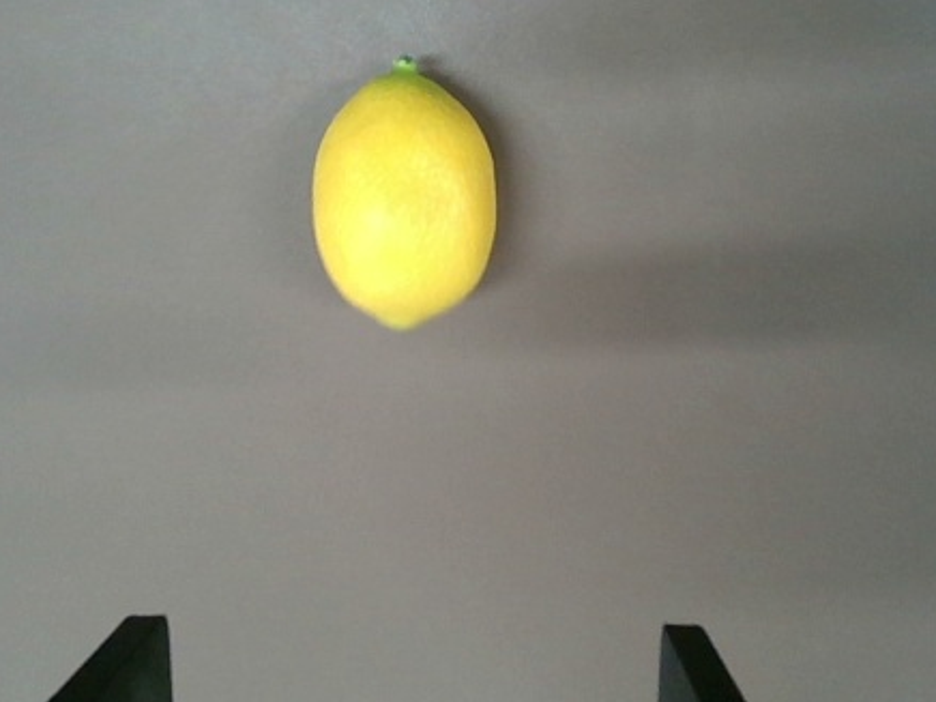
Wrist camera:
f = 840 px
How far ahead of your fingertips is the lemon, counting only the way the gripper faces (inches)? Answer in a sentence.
Along where the gripper points, the separation between its tips and the lemon is 5.0 inches.
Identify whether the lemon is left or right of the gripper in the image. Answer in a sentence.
In the photo, the lemon is found to the left of the gripper.
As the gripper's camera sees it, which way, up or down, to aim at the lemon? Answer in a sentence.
To point right at the lemon, the image-frame shift for the gripper is up.
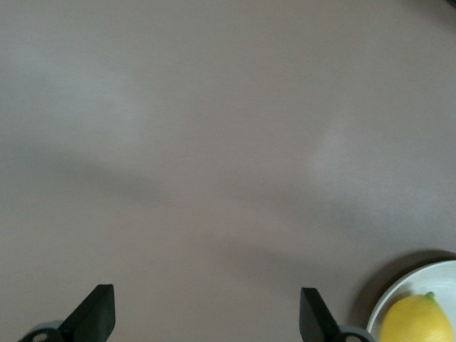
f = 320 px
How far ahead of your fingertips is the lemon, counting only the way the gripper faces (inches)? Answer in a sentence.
Along where the gripper points, the separation between its tips and the lemon is 5.9 inches.
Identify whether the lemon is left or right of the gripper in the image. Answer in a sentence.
In the photo, the lemon is found to the right of the gripper.
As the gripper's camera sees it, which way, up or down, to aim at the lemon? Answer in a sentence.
To point right at the lemon, the image-frame shift for the gripper is down.
